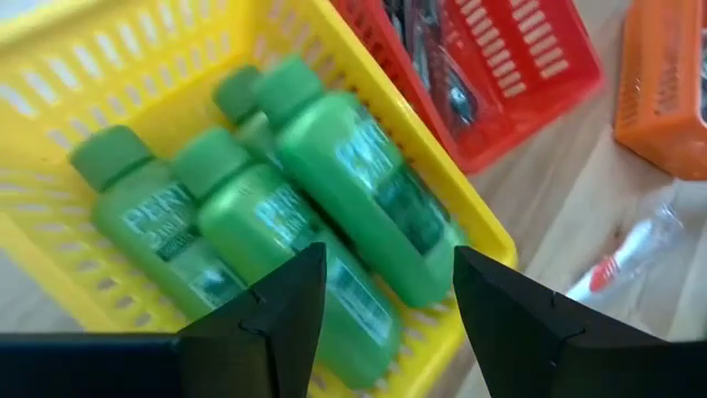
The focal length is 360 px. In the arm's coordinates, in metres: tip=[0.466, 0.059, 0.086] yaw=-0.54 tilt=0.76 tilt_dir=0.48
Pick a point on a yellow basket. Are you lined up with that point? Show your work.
Yellow basket: pixel (168, 39)
Where the gripper would land if lowered straight down: (304, 280)
Offset right in the picture: about -0.073 m
Offset up in the picture: about 0.093 m
Picture right, in the arm's axes = (cos(yaw), sin(yaw)) = (cos(-0.54), sin(-0.54)) = (0.858, -0.514)
Picture up, in the arm's axes = (-sin(yaw), cos(yaw)) = (0.514, 0.858)
Move = offset right * picture right + offset up * picture up = -0.073 * (0.858, -0.514) + 0.093 * (0.514, 0.858) = (-0.015, 0.117) m
New position = tip + move = (0.466, 0.059) + (-0.015, 0.117) = (0.451, 0.176) m
Distance to move = sqrt((-0.015)^2 + 0.117^2) = 0.118 m
Lined up (within 0.02 m)? 0.118 >= 0.02, so no
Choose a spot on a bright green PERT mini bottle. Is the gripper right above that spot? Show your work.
Bright green PERT mini bottle: pixel (357, 195)
Where the gripper would land if lowered straight down: (304, 280)
Offset right in the picture: about 0.000 m
Offset up in the picture: about 0.028 m
Picture right, in the arm's axes = (cos(yaw), sin(yaw)) = (cos(-0.54), sin(-0.54)) = (0.858, -0.514)
Picture up, in the arm's axes = (-sin(yaw), cos(yaw)) = (0.514, 0.858)
Move = offset right * picture right + offset up * picture up = 0.000 * (0.858, -0.514) + 0.028 * (0.514, 0.858) = (0.014, 0.024) m
New position = tip + move = (0.466, 0.059) + (0.014, 0.024) = (0.480, 0.083) m
Distance to move = sqrt(0.014^2 + 0.024^2) = 0.028 m
Lined up (within 0.02 m)? 0.028 >= 0.02, so no
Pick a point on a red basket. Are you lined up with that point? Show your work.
Red basket: pixel (516, 40)
Where the gripper would land if lowered straight down: (304, 280)
Offset right in the picture: about 0.133 m
Offset up in the picture: about 0.165 m
Picture right, in the arm's axes = (cos(yaw), sin(yaw)) = (cos(-0.54), sin(-0.54)) = (0.858, -0.514)
Picture up, in the arm's axes = (-sin(yaw), cos(yaw)) = (0.514, 0.858)
Move = offset right * picture right + offset up * picture up = 0.133 * (0.858, -0.514) + 0.165 * (0.514, 0.858) = (0.199, 0.073) m
New position = tip + move = (0.466, 0.059) + (0.199, 0.073) = (0.665, 0.132) m
Distance to move = sqrt(0.199^2 + 0.073^2) = 0.212 m
Lined up (within 0.02 m)? 0.212 >= 0.02, so no
